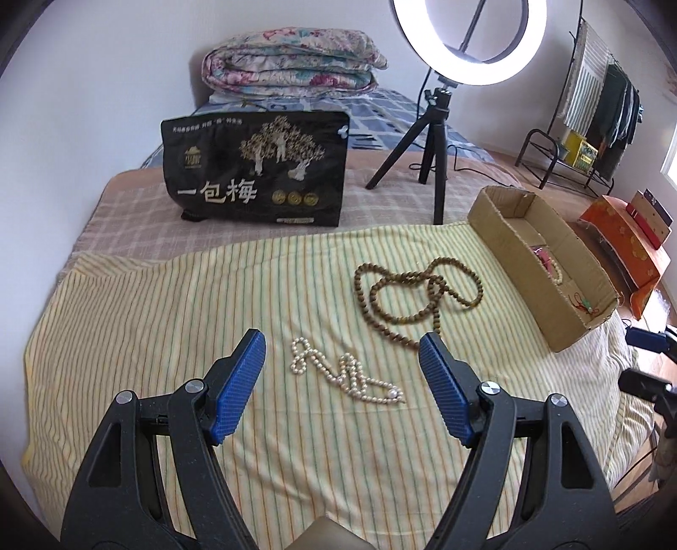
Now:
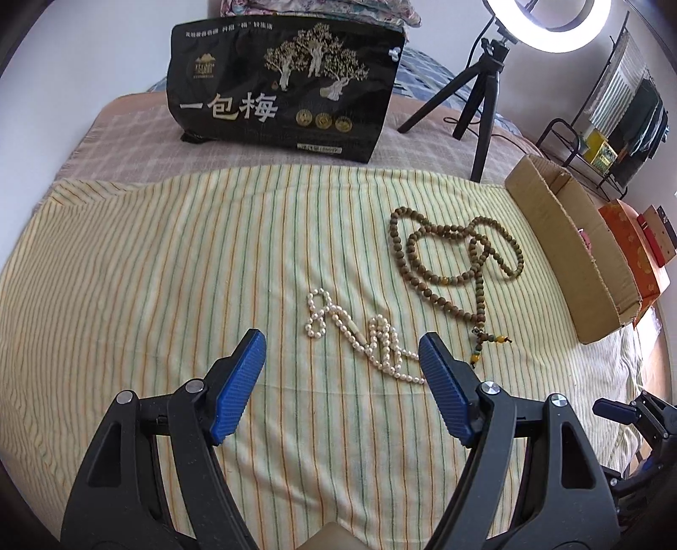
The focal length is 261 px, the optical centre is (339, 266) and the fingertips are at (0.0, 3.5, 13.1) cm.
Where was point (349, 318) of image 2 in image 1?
[323, 357]
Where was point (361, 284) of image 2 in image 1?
[332, 330]
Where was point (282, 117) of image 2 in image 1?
[261, 198]
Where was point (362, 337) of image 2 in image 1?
[334, 370]
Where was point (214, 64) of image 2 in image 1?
[200, 155]
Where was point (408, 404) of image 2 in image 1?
[375, 419]
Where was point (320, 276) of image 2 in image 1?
[300, 328]
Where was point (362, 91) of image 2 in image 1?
[322, 169]
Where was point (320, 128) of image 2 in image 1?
[293, 204]
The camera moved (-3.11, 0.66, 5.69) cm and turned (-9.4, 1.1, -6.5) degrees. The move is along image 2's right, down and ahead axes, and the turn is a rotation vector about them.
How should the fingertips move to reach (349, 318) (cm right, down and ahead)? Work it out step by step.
Match in image 1: (323, 357)
Lens distortion: small
Corrected for the turn = (323, 357) rotated by (9.4, -1.1, 6.5) degrees = (311, 309)
Parallax in x = 311 - 349 = -38 px
Pixels from centre = 311 - 339 = -28 px
Depth = (focal length * move right - pixels from centre * move ahead) / parallax = (261 * (-3.11) - (-28) * 5.69) / (-38) = (-811.71 - (-159.32)) / (-38) = -652.39 / (-38) = 17.2 cm
Right of the camera = (x - centre x) * depth / focal length = (349 - 339) * 17.2 / 261 = 0.7 cm
Down from the camera = (y - centre y) * depth / focal length = (318 - 266) * 17.2 / 261 = 3.4 cm
From the fingertips = (right, down, depth) - fingertips = (0.7, 3.4, 17.2) - (0.0, 3.5, 13.1) = (0.7, -0.1, 4.1) cm
Is that point where the fingertips would close? no
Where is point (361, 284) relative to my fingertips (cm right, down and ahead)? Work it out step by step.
Match in image 1: (332, 330)
Lens distortion: small
Corrected for the turn = (332, 330) rotated by (9.4, -1.1, 6.5) degrees = (323, 285)
Parallax in x = 323 - 361 = -38 px
Pixels from centre = 323 - 339 = -16 px
Depth = (focal length * move right - pixels from centre * move ahead) / parallax = (261 * (-3.11) - (-16) * 5.69) / (-38) = (-811.71 - (-91.04)) / (-38) = -720.67 / (-38) = 19.0 cm
Right of the camera = (x - centre x) * depth / focal length = (361 - 339) * 19.0 / 261 = 1.6 cm
Down from the camera = (y - centre y) * depth / focal length = (284 - 266) * 19.0 / 261 = 1.3 cm
From the fingertips = (right, down, depth) - fingertips = (1.6, 1.3, 19.0) - (0.0, 3.5, 13.1) = (1.6, -2.2, 5.9) cm
Is that point where the fingertips would close? no
